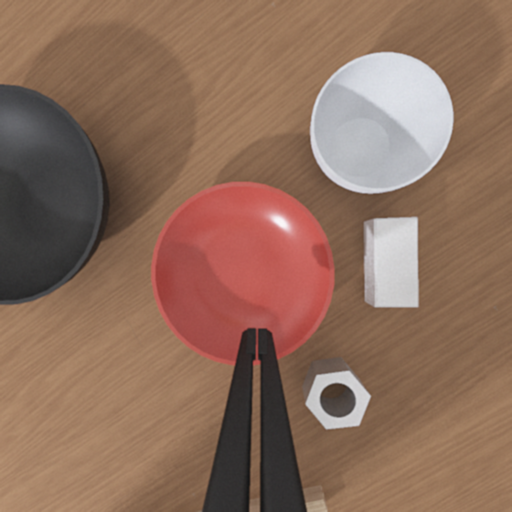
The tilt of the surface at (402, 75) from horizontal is 76 degrees.
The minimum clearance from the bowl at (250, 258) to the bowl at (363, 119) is 2.4 cm.
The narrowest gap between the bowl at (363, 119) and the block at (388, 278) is 1.7 cm.
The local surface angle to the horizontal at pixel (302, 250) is 36 degrees.
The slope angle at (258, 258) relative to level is 0 degrees.
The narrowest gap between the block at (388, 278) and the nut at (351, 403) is 4.7 cm.
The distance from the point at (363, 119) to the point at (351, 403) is 20.5 cm.
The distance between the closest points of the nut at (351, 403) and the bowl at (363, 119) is 11.9 cm.
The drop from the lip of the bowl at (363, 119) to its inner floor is 3.3 cm.
